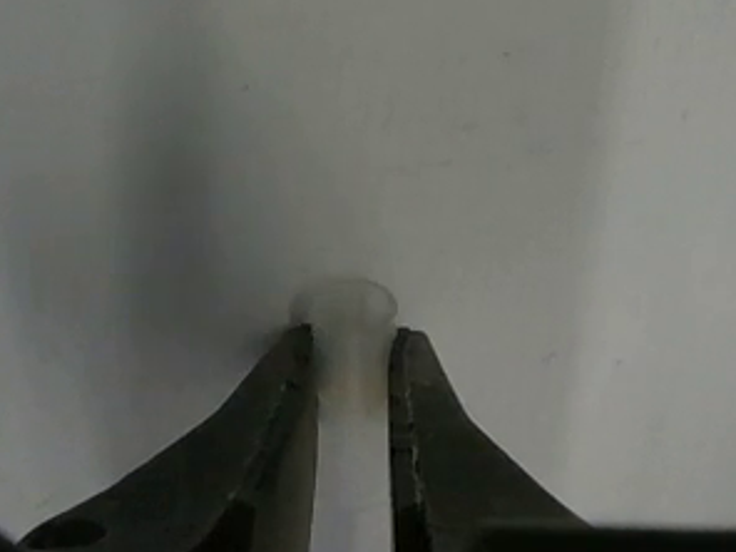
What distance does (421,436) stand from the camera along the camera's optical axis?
9.9cm

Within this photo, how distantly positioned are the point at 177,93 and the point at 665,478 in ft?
0.42

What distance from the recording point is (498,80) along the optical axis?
137mm

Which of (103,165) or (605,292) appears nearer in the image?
(103,165)

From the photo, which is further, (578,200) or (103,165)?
(578,200)

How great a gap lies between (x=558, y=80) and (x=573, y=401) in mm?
64

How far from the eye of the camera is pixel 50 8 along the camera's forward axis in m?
0.11

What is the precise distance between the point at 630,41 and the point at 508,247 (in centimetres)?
3.6

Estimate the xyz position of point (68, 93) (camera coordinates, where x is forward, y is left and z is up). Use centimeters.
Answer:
(12.0, 3.7, 2.3)

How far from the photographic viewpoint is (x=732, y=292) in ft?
0.57

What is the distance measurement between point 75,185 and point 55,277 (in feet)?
0.05

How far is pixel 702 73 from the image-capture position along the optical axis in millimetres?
146

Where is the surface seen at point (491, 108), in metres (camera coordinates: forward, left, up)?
(0.139, -0.018, 0.024)

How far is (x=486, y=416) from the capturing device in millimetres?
173

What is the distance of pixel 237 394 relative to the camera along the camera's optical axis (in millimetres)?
113

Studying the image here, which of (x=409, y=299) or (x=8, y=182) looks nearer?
(x=8, y=182)

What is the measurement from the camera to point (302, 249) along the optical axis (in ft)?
0.47
